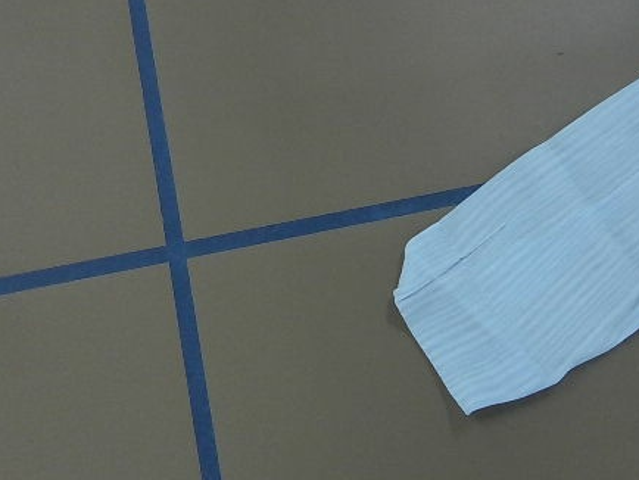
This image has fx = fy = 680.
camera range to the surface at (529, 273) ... 40 centimetres
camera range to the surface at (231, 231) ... 41 centimetres
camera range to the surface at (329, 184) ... 41 centimetres
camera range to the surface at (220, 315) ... 40 centimetres
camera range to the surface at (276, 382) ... 39 centimetres
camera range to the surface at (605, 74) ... 43 centimetres
